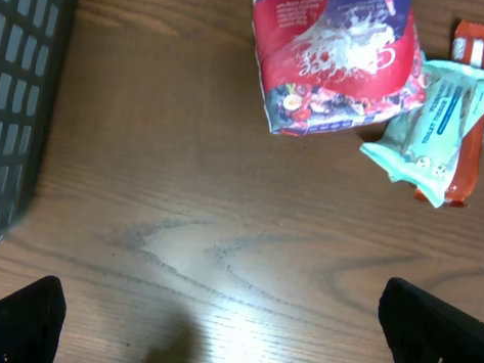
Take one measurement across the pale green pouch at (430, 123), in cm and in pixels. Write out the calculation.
Physical size ≈ 11.7 cm
Edge pixels: (399, 180), (463, 64)
Size in the image = √((463 - 399)² + (180 - 64)²) = 132 px
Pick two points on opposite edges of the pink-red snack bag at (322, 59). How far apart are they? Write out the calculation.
Physical size ≈ 13.2 cm
Edge pixels: (260, 67), (419, 48)
Size in the image = √((419 - 260)² + (67 - 48)²) = 160 px
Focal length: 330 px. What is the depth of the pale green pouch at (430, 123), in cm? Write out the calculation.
Distance = focal length × physical size / size in the image = 330 × 11.7 / 132 = 29.2 cm
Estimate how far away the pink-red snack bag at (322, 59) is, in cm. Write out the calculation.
Distance = focal length × physical size / size in the image = 330 × 13.2 / 160 = 27.2 cm
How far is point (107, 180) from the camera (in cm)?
34.7
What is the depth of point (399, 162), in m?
0.291
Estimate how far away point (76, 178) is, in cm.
34.9
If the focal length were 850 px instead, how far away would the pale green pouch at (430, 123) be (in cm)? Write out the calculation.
Distance = focal length × physical size / size in the image = 850 × 11.7 / 132 = 75.3 cm
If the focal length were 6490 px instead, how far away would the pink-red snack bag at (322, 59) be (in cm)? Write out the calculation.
Distance = focal length × physical size / size in the image = 6490 × 13.2 / 160 = 535.4 cm
